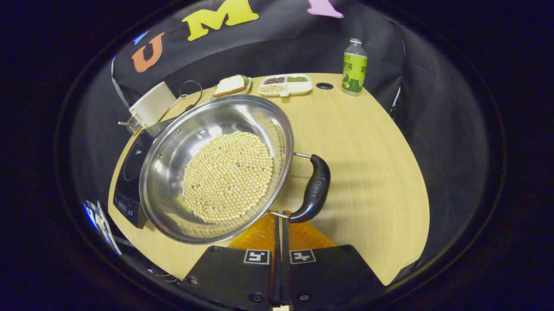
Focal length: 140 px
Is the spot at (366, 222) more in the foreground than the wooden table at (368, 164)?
yes

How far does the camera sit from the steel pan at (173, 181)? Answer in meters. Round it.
0.22 m

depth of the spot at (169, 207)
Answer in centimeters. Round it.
17 cm

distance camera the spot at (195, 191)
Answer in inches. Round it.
8 in

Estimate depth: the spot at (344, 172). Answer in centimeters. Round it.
20 cm

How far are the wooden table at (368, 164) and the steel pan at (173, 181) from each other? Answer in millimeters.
357 mm

